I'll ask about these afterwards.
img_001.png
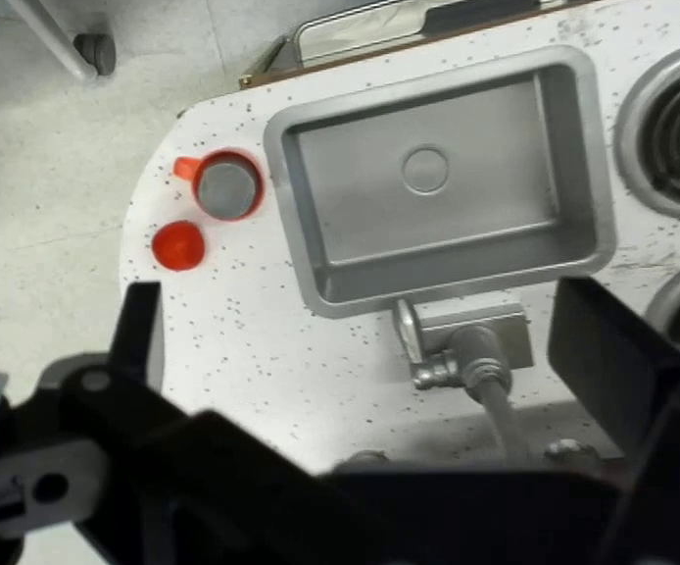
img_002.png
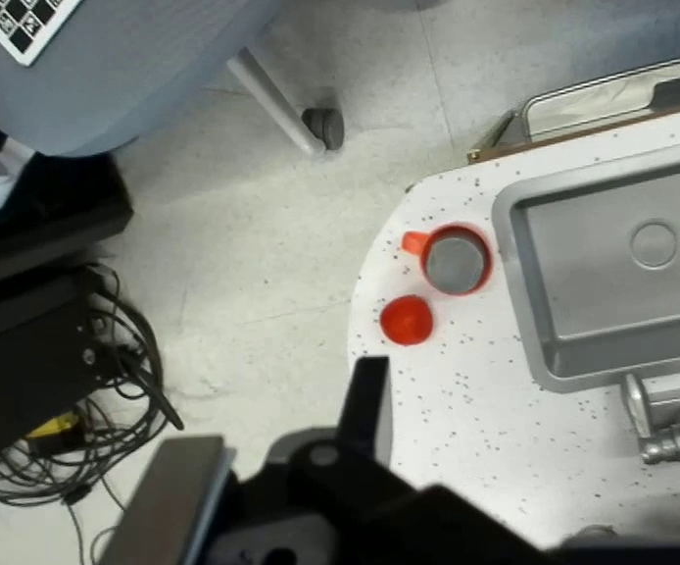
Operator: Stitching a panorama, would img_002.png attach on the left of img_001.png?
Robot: yes
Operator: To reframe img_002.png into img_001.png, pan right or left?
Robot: right
